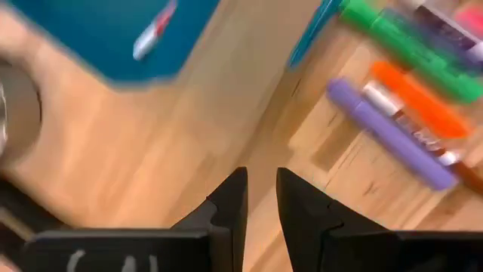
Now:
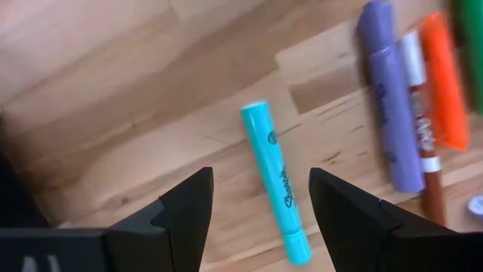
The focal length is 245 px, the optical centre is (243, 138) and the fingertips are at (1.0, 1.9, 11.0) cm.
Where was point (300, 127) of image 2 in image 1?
[333, 179]
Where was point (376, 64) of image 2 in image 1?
[357, 117]
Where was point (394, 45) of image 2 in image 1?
[361, 99]
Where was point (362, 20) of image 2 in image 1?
[330, 92]
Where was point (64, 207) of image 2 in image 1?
out of view
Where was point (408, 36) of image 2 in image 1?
[367, 86]
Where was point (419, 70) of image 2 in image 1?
[390, 101]
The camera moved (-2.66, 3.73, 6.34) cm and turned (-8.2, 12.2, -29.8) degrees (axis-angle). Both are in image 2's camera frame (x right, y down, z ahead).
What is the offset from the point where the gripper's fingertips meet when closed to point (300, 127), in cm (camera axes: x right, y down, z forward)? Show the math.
In image 1: (333, 179)
Lens distortion: small
Corrected for the turn = (333, 179) rotated by (8.2, -12.2, 29.8) degrees = (257, 168)
Shift in x = 257 - 300 = -43 px
Pixels from centre = 257 - 243 = 14 px
Depth = (focal length * move right - pixels from centre * move ahead) / shift = (245 * (-2.66) - 14 * 6.34) / (-43) = (-651.7 - 88.76) / (-43) = -740.46 / (-43) = 17.2 cm
Right of the camera = (x - centre x) * depth / focal length = (300 - 243) * 17.2 / 245 = 4.0 cm
Down from the camera = (y - centre y) * depth / focal length = (127 - 138) * 17.2 / 245 = -0.8 cm
From the fingertips = (right, down, depth) - fingertips = (4.0, -0.8, 17.2) - (1.0, 1.9, 11.0) = (3.0, -2.7, 6.2) cm
Between the fingers? no
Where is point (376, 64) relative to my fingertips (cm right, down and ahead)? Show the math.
In image 1: (357, 117)
Lens distortion: small
Corrected for the turn = (357, 117) rotated by (8.2, -12.2, 29.8) degrees = (305, 129)
Shift in x = 305 - 376 = -71 px
Pixels from centre = 305 - 243 = 62 px
Depth = (focal length * move right - pixels from centre * move ahead) / shift = (245 * (-2.66) - 62 * 6.34) / (-71) = (-651.7 - 393.08) / (-71) = -1044.78 / (-71) = 14.7 cm
Right of the camera = (x - centre x) * depth / focal length = (376 - 243) * 14.7 / 245 = 8.0 cm
Down from the camera = (y - centre y) * depth / focal length = (64 - 138) * 14.7 / 245 = -4.4 cm
From the fingertips = (right, down, depth) - fingertips = (8.0, -4.4, 14.7) - (1.0, 1.9, 11.0) = (7.0, -6.3, 3.7) cm
Between the fingers? no
